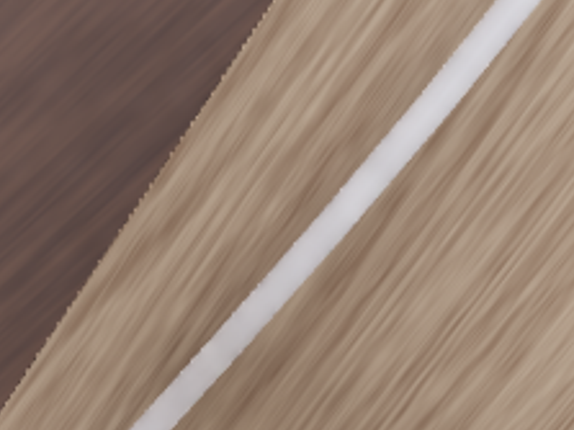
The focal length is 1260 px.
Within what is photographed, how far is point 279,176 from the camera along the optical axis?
212mm

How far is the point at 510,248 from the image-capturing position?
0.715 ft

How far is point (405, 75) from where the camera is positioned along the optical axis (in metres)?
0.21

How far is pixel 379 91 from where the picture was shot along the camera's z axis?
0.21 m
